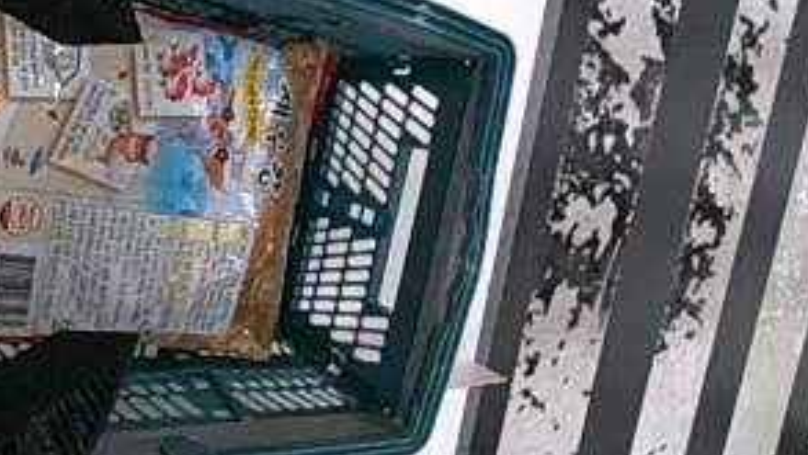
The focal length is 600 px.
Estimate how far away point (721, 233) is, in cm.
222.4
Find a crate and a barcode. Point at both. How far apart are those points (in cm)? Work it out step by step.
Crate: pixel (219, 420), depth ≈ 26.6 cm
Barcode: pixel (12, 268), depth ≈ 24.9 cm
Offset in the image plane ≈ 10.9 cm
Depth offset = 26.6 - 24.9 = 1.7 cm
Total distance = sqrt(offset in the image plane^2 + depth offset^2) = sqrt(10.9^2 + 1.7^2) = 11.0 cm
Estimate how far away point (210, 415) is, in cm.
27.0
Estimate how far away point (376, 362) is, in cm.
32.3
